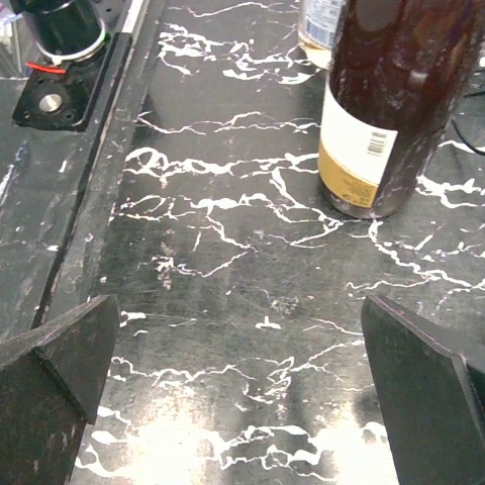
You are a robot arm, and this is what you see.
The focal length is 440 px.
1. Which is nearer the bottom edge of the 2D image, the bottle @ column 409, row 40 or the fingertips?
The fingertips.
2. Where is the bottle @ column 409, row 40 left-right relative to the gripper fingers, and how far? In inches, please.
Right 3.0 in.
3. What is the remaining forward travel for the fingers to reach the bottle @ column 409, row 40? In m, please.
About 0.109 m.
